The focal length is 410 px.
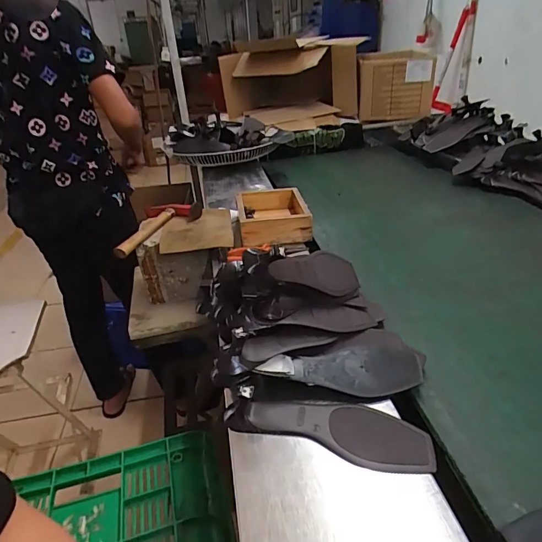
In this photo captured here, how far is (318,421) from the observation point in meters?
0.474

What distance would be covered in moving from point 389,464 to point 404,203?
796 millimetres

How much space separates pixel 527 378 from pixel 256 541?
1.339 feet

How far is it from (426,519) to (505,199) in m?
0.929

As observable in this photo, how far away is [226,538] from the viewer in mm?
599

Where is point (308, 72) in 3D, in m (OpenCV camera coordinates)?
(0.189, -0.994, 2.073)

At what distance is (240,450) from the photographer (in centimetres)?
46.2

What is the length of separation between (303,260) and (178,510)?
1.450 ft

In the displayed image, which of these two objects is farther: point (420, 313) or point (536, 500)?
point (420, 313)

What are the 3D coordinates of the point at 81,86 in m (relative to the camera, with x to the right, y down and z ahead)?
(-0.480, -0.467, 1.047)

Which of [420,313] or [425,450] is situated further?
[420,313]

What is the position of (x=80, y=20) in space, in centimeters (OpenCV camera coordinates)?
(-49.1, -64.6, 106.8)

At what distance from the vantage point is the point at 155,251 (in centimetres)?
87.5

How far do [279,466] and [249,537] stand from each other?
0.075 meters

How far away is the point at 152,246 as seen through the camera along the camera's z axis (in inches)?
34.25

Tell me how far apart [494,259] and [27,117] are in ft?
3.750

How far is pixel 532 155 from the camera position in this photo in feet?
3.699

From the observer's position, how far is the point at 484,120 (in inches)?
57.24

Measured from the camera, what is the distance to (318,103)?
2.142 m

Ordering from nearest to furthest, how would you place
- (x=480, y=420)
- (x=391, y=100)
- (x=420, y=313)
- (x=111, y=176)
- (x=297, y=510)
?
(x=297, y=510)
(x=480, y=420)
(x=420, y=313)
(x=111, y=176)
(x=391, y=100)

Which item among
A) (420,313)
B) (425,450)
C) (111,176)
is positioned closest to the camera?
(425,450)

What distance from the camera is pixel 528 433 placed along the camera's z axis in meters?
0.479

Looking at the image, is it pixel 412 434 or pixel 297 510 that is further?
pixel 412 434
